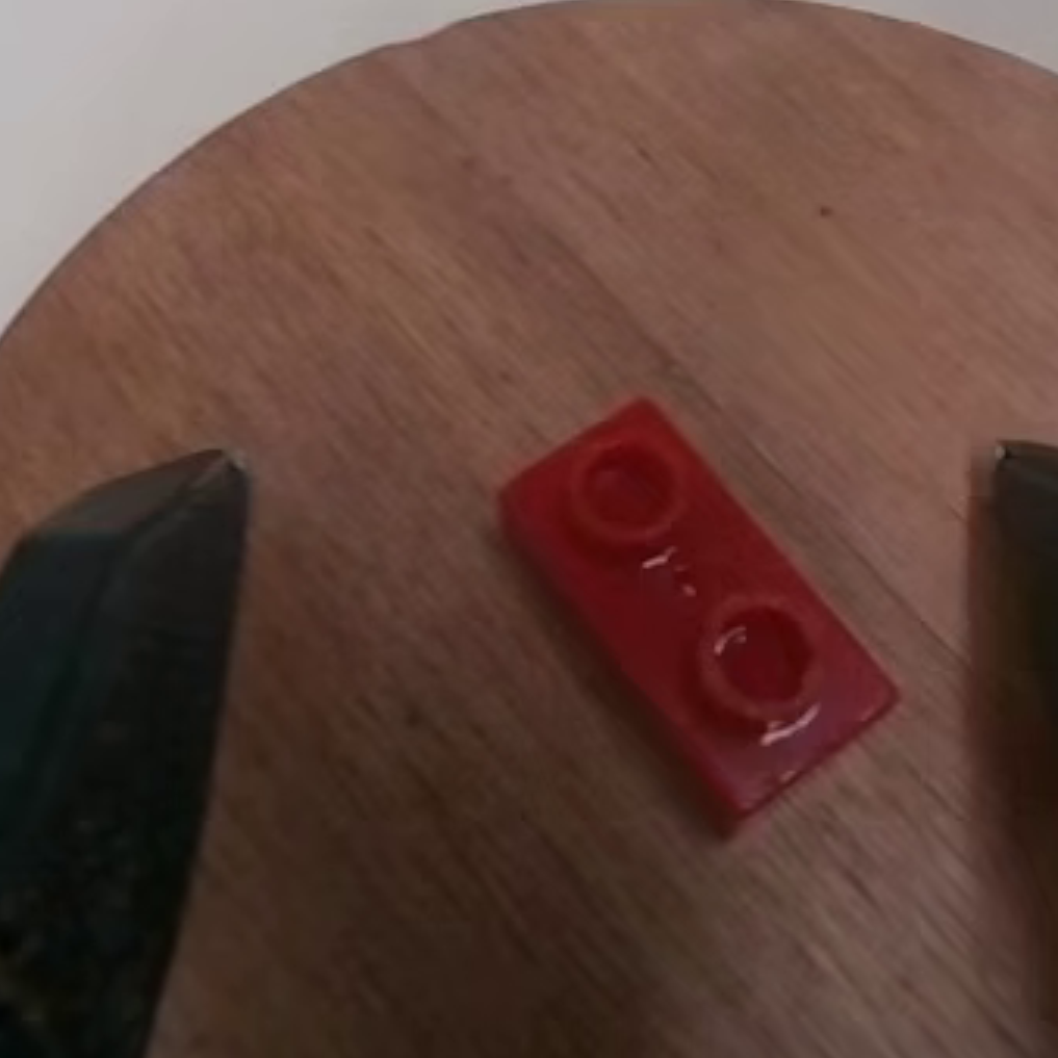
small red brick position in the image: (697, 610)
